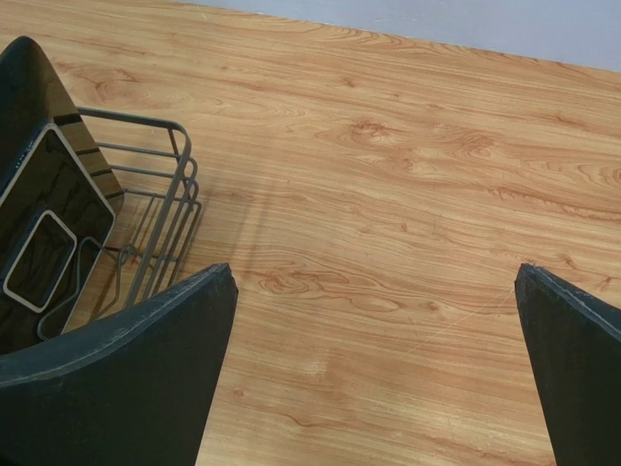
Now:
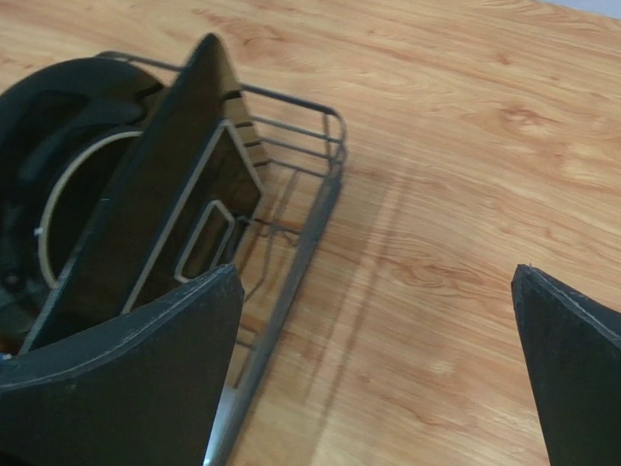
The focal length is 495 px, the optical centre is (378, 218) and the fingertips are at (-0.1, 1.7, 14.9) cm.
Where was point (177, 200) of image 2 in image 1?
out of view
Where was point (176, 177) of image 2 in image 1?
out of view
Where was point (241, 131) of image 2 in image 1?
[87, 156]
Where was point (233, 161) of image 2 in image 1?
[69, 174]
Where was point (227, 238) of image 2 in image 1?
[71, 258]
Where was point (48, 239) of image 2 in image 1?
out of view
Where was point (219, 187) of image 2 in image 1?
[55, 202]
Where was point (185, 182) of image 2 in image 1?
[5, 185]
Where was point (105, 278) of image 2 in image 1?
out of view
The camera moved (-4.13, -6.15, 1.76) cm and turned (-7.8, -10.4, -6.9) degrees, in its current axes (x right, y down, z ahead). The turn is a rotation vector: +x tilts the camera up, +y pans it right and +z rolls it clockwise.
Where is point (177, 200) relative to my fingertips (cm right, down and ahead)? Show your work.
In image 1: out of view, so can't triangulate
Depth ≈ 29.3 cm
Right of the camera = (x - centre x) * depth / focal length = (177 - 378) * 29.3 / 495 = -11.9 cm
Down from the camera = (y - centre y) * depth / focal length = (200 - 218) * 29.3 / 495 = -1.1 cm
Offset = (right, down, depth) - fingertips = (-11.9, -1.1, 29.3) - (-0.1, 1.7, 14.9) = (-11.8, -2.8, 14.4) cm
Between the fingers? no
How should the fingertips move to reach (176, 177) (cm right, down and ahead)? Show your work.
In image 1: out of view, so can't triangulate
Depth ≈ 28.6 cm
Right of the camera = (x - centre x) * depth / focal length = (176 - 378) * 28.6 / 495 = -11.7 cm
Down from the camera = (y - centre y) * depth / focal length = (177 - 218) * 28.6 / 495 = -2.4 cm
Offset = (right, down, depth) - fingertips = (-11.7, -2.4, 28.6) - (-0.1, 1.7, 14.9) = (-11.6, -4.1, 13.7) cm
Between the fingers? no
